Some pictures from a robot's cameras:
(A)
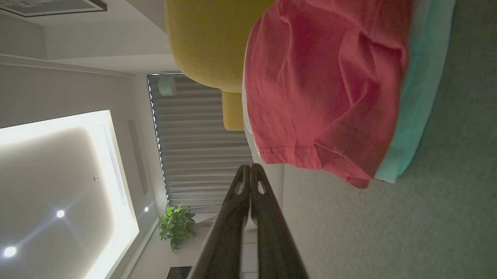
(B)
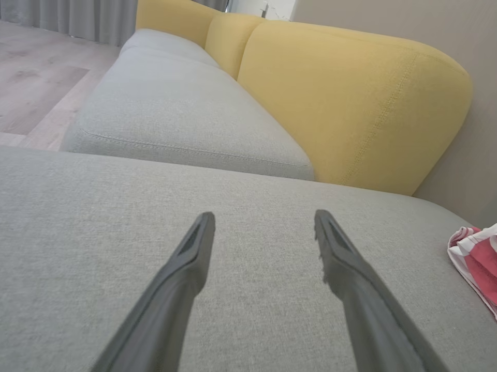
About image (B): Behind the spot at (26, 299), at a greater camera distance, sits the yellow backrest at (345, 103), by 49 centimeters.
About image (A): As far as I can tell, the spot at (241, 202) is 8 centimeters from the camera.
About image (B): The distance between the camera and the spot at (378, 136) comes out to 58 centimeters.
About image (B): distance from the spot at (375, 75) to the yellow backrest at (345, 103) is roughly 9 centimeters
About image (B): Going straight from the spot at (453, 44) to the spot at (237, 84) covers 79 centimeters.
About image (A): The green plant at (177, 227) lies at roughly 352 centimeters from the camera.
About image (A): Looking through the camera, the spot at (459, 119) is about 10 centimeters away.
